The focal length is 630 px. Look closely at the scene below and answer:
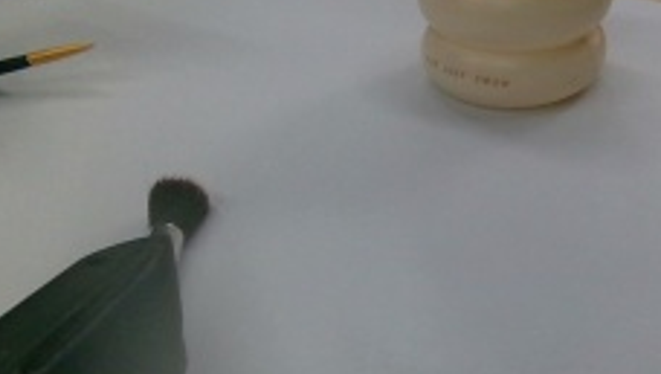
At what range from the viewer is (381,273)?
0.245 metres

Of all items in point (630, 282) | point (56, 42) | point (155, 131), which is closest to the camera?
point (630, 282)

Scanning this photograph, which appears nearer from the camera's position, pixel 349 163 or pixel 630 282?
pixel 630 282

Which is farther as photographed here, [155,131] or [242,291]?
[155,131]

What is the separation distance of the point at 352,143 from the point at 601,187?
12.6 cm

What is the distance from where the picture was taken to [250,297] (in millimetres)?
246

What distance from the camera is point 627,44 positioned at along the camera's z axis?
378 mm

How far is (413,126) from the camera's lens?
1.090 ft

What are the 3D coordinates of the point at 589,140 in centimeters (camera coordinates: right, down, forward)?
(12.9, -2.3, 29.8)

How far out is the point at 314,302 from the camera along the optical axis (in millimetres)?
238

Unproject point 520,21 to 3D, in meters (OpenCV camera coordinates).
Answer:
(0.092, -0.080, 0.297)

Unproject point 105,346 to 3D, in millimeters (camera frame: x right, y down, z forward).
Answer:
(-25, 18, 74)

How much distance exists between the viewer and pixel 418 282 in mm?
238

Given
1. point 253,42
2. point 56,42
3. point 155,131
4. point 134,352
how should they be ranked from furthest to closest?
point 56,42 → point 253,42 → point 155,131 → point 134,352

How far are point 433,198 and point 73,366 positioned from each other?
0.223 meters

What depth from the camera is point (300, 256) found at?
0.261 meters

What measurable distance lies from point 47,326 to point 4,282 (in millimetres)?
228

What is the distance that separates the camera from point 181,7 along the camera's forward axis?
52.4 cm

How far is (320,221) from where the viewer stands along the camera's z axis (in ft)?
0.911

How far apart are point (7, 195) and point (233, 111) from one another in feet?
0.389

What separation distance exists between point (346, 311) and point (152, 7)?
382 mm

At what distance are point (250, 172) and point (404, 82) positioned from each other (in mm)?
115
